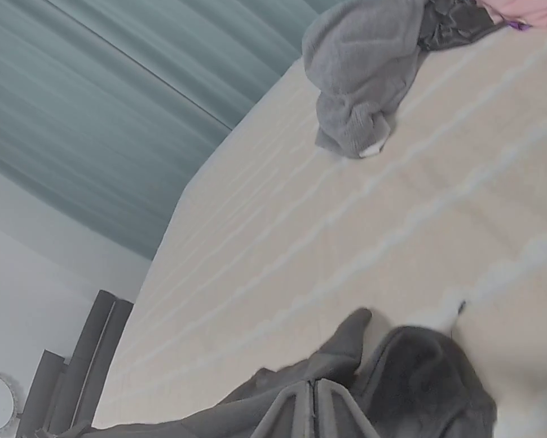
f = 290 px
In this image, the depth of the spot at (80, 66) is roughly 1.45 meters.
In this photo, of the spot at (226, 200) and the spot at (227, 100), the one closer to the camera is the spot at (226, 200).
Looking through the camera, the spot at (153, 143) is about 1.80 meters away.
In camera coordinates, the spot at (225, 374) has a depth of 0.31 meters.
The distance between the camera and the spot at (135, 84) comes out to 1.53 meters.
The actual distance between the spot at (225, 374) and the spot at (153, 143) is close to 1.78 meters.
